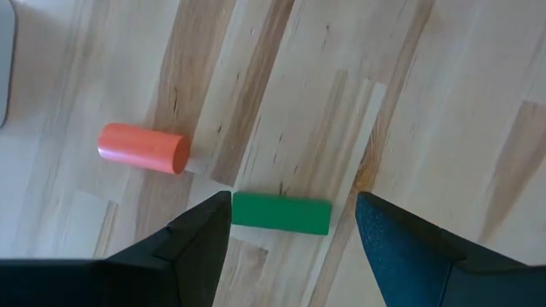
I need to know which is nearer the camera, the spot at pixel column 85, row 177 or the red cylinder at column 142, row 147. Format: JSON Answer: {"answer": "red cylinder at column 142, row 147"}
Which one is closer up, the spot at pixel column 198, row 292 or the green bar at column 282, row 214? Format: JSON Answer: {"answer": "spot at pixel column 198, row 292"}
How far does the spot at pixel column 319, row 236 lie from the point of view of this shot, in meters? Format: JSON Answer: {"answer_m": 0.225}
Check whether the distance from the camera to the spot at pixel column 115, row 167 is below 0.49 metres. Format: JSON Answer: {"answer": true}
